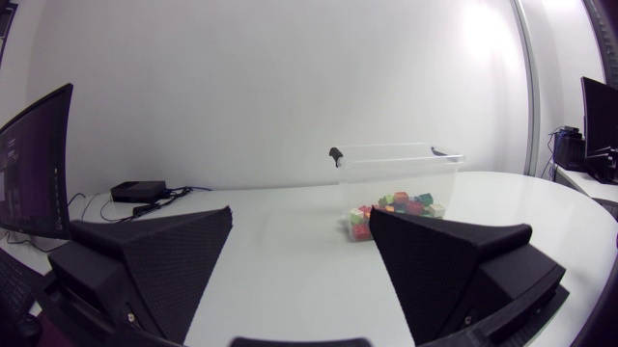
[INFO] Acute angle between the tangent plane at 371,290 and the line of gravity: 90°
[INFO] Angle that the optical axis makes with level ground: 16°
